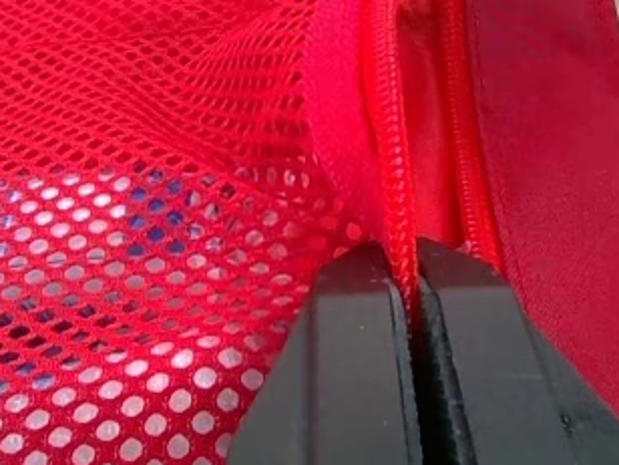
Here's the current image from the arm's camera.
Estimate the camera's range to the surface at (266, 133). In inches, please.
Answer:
5.0 inches.
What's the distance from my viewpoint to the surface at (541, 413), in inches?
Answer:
2.6 inches.
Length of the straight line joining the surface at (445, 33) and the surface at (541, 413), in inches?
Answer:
3.8 inches.
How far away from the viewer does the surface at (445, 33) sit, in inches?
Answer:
5.8 inches.
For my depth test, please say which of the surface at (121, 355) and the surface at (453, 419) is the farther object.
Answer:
The surface at (121, 355).
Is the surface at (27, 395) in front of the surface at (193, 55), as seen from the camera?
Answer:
Yes.
